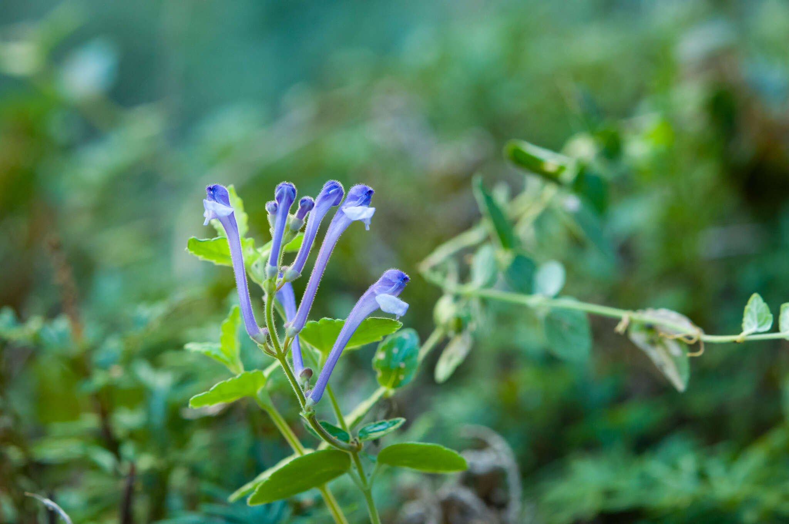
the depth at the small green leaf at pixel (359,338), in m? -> 0.107 m
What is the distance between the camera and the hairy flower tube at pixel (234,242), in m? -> 0.101 m
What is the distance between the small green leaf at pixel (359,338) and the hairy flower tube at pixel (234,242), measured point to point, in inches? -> 0.9 in
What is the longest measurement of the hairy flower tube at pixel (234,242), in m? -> 0.022 m
